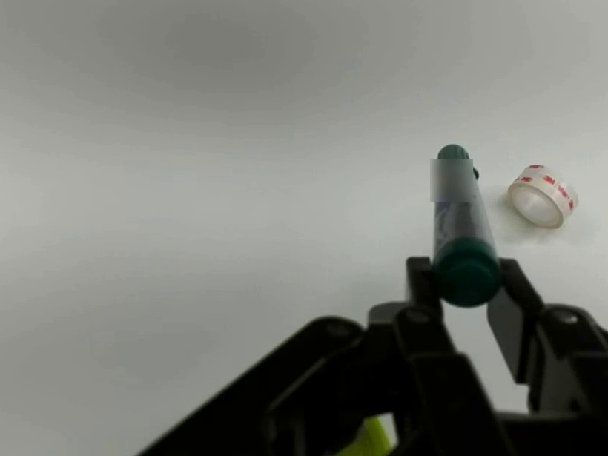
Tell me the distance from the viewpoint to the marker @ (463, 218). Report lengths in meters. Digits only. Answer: 0.170
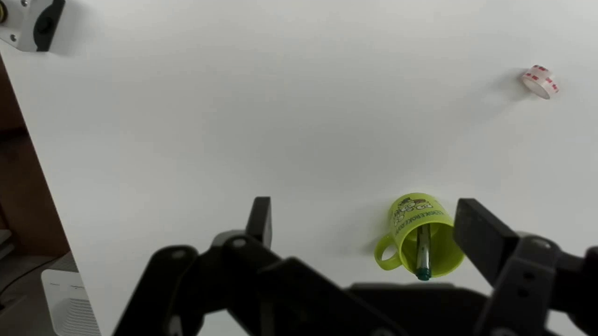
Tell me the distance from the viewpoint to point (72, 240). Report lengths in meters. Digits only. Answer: 0.605
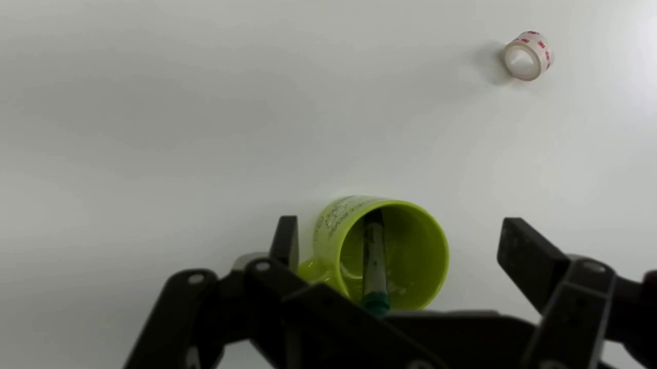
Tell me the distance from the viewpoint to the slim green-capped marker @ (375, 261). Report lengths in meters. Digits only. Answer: 0.278
